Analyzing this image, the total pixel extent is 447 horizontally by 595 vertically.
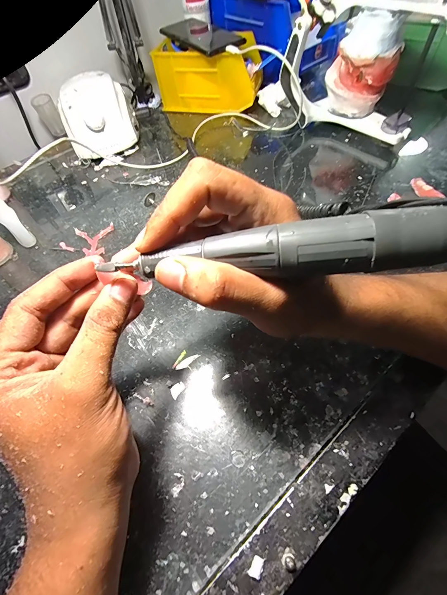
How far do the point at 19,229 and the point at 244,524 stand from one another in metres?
0.376

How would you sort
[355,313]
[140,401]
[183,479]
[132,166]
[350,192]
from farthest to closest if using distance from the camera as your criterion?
[132,166] → [350,192] → [140,401] → [183,479] → [355,313]

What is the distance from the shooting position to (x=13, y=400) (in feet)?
0.441

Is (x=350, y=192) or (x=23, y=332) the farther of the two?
(x=350, y=192)

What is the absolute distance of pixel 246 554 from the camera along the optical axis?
7.14 inches

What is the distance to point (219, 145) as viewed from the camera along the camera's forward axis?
1.485 feet

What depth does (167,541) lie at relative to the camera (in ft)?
0.607

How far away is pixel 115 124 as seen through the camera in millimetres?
423

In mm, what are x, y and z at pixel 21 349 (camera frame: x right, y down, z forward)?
(-106, 27, 148)

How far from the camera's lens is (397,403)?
22.4 cm

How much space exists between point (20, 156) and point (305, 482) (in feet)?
1.967

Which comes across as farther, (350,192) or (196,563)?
(350,192)

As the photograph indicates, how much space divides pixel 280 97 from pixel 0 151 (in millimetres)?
467

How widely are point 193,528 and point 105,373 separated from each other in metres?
0.130

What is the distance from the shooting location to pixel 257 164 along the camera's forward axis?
0.413 metres

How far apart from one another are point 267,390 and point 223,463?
0.208 feet

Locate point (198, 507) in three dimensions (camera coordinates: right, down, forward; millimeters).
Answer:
(-17, 145, 195)

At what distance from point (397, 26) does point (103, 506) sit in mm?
530

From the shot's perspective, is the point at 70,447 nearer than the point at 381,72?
Yes

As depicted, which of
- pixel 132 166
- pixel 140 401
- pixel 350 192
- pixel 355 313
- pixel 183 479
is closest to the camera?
pixel 355 313

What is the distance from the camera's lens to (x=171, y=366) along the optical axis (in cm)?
25.2

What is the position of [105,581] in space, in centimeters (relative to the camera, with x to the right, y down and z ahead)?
(-5.6, 13.4, 13.3)

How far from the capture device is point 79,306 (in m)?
0.172
